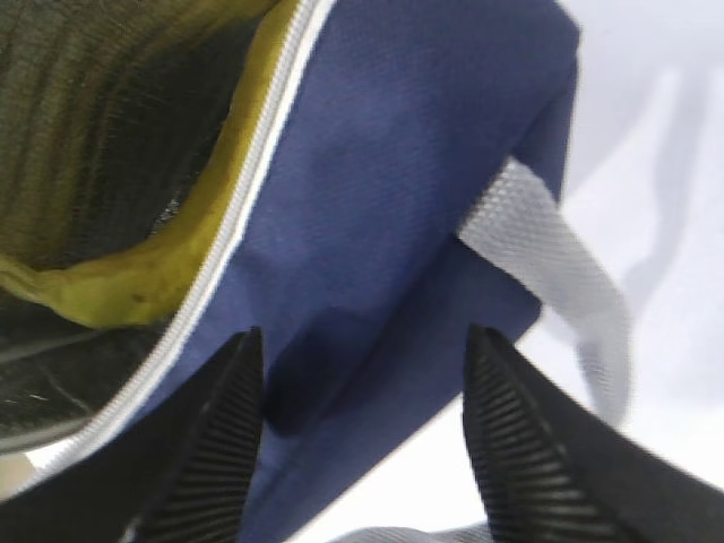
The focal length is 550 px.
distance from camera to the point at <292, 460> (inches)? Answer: around 5.5 inches
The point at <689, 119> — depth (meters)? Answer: around 0.260 meters
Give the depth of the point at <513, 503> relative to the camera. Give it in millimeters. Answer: around 89 millimeters
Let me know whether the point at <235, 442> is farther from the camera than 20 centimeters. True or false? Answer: false
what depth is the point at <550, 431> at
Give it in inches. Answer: around 3.1 inches
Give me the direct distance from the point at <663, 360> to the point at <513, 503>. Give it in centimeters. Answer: around 19.4 centimeters
